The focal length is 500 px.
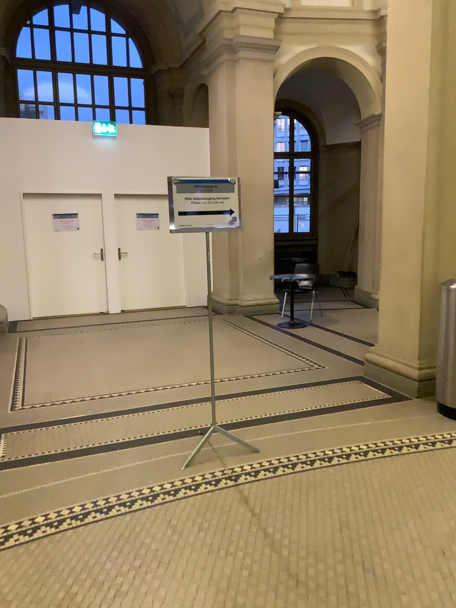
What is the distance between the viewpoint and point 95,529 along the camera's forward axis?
2.44 metres

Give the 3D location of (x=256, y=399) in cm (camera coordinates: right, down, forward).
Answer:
(24, 84, 418)

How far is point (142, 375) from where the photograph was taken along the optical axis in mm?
4875

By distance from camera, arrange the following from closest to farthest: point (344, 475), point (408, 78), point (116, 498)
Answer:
1. point (116, 498)
2. point (344, 475)
3. point (408, 78)

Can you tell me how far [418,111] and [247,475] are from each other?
307 centimetres

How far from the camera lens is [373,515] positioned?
8.21 ft

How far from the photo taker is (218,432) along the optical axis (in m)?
3.54

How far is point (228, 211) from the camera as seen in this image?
3125 millimetres

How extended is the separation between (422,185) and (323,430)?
210 centimetres

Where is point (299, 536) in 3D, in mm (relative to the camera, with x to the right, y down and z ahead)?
(336, 1115, 2348)

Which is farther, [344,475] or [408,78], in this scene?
[408,78]

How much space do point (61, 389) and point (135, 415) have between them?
977 millimetres

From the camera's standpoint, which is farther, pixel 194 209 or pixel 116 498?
pixel 194 209

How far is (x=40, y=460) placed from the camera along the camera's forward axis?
315 cm

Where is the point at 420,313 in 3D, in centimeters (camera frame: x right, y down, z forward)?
(162, 14, 422)

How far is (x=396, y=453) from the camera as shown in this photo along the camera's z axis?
3.16m

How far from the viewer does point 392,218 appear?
14.2 ft

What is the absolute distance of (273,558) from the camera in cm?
220

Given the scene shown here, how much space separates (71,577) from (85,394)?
236 centimetres

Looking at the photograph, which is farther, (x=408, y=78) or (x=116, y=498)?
(x=408, y=78)

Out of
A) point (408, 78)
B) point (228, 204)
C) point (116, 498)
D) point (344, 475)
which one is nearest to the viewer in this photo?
point (116, 498)

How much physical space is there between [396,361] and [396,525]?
2176mm

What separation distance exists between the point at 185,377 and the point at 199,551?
2577mm
